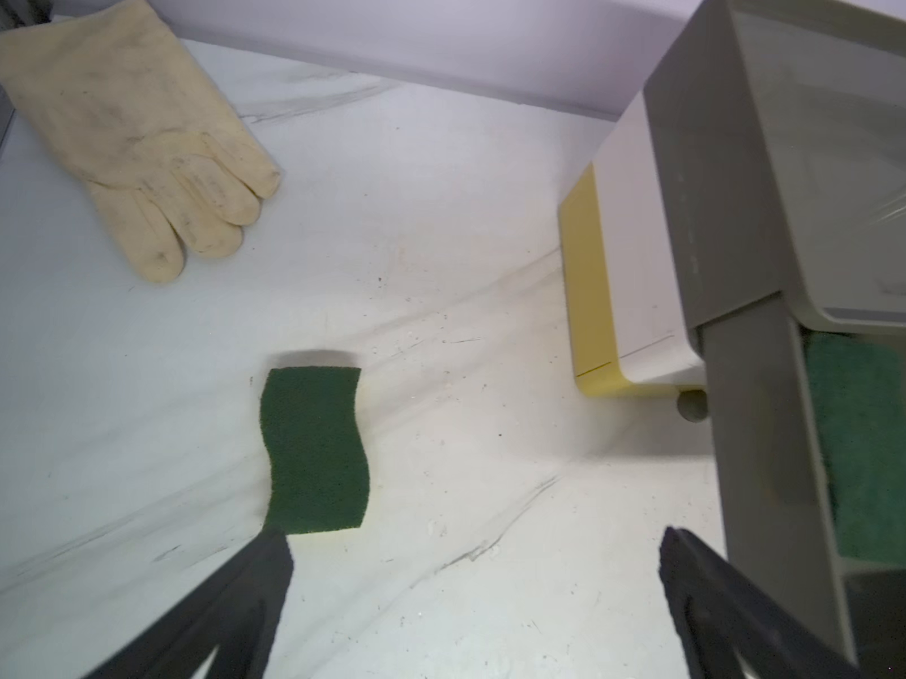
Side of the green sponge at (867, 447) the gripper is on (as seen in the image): left
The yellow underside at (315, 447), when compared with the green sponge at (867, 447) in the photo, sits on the left.
